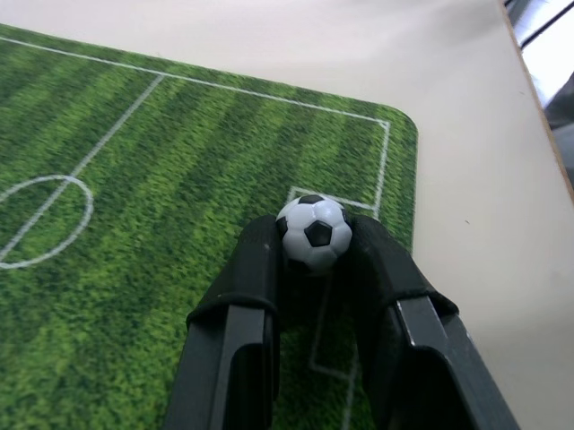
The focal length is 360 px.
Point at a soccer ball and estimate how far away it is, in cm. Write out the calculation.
Location: (311, 230)
Opposite edges: (304, 195), (326, 271)
Span in pixels = sqrt((326 - 304)**2 + (271 - 195)**2) = 79 px
Real span ~ 2.0 cm
Distance from the camera = focal length * real span / span in pixels = 360 * 2.0 / 79 = 9.1 cm
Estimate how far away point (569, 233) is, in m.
0.12
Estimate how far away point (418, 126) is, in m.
0.15
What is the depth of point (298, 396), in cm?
8.3
